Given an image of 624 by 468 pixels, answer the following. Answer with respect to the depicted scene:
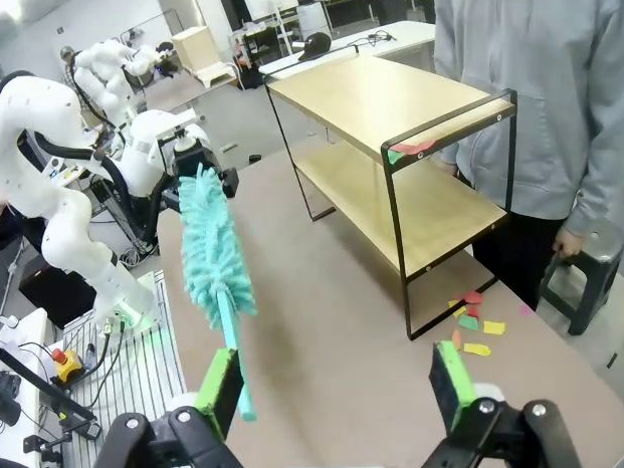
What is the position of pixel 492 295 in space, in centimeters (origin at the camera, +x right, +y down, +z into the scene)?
(32.1, 10.8, 58.4)

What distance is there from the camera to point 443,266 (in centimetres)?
66.2

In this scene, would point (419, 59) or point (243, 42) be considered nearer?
point (419, 59)

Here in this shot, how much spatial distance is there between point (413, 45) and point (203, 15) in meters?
4.56

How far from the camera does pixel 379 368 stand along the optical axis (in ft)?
1.81

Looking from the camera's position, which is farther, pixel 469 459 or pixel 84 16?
pixel 84 16

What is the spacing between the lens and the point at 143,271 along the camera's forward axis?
2.36m

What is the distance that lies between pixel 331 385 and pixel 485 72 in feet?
2.11

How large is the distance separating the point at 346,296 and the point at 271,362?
0.606 ft

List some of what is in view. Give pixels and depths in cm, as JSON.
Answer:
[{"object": "shelf", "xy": [397, 103], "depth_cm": 44.8}, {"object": "duster", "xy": [211, 250], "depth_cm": 42.7}]

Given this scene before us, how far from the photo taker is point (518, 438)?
0.268 ft

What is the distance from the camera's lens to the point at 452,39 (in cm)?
72.0

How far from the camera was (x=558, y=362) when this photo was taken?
1.491 feet

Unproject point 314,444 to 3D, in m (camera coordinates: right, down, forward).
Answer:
(0.003, 0.317, 0.484)

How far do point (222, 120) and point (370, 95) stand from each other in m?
3.80

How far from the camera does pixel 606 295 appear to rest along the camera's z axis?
117.9cm

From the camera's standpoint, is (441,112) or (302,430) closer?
(441,112)

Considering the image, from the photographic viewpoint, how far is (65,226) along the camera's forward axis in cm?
71.4
